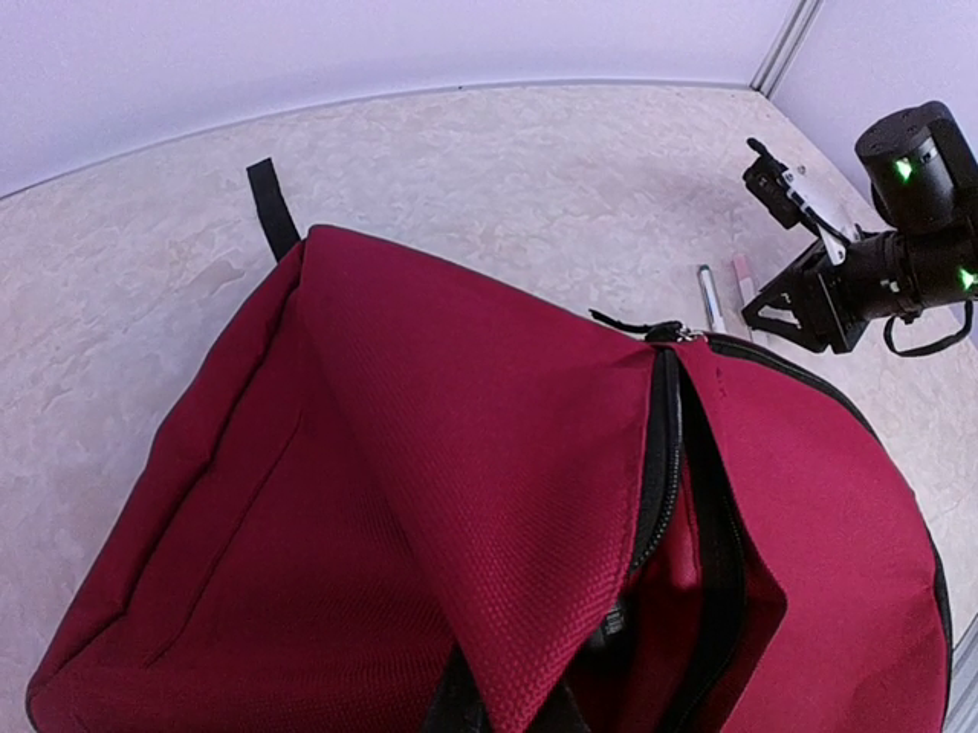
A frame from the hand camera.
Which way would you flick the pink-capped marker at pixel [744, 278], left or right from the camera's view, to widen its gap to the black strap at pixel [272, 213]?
right
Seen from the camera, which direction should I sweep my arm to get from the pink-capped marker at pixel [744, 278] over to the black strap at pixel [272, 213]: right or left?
left
